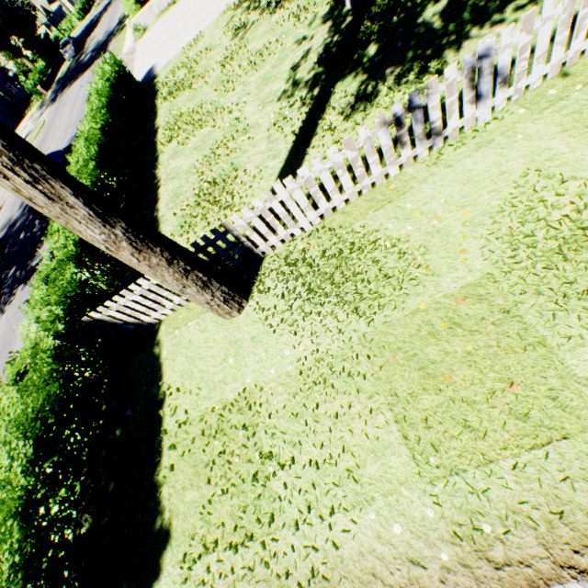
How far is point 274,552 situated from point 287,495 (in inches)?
25.3

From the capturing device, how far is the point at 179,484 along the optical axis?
495cm

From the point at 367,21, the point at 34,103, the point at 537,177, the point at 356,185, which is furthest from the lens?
the point at 34,103

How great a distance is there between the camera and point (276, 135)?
7973mm

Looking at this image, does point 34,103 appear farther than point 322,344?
Yes

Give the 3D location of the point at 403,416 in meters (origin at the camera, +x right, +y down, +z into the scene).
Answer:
(1.40, 1.57, 3.76)

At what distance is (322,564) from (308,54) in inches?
469

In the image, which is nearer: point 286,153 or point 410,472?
point 410,472

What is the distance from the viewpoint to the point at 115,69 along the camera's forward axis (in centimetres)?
1459

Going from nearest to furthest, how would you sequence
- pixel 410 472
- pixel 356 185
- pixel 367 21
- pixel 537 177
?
pixel 410 472 → pixel 537 177 → pixel 356 185 → pixel 367 21

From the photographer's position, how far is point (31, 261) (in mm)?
13227

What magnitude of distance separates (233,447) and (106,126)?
1260 cm

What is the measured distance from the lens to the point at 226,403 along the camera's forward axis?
17.0 ft

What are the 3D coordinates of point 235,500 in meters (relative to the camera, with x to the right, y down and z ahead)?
(-0.87, 3.08, 4.39)

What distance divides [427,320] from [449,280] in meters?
0.67

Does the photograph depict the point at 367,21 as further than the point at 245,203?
Yes

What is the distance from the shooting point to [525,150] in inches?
177

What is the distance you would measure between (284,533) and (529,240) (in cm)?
508

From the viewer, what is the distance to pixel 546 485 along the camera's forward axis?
296cm

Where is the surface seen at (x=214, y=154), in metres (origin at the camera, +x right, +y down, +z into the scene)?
(-2.44, -4.28, 9.04)

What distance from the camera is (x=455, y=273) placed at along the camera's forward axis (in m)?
4.24

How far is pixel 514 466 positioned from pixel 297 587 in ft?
9.62

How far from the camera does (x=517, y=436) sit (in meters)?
3.21
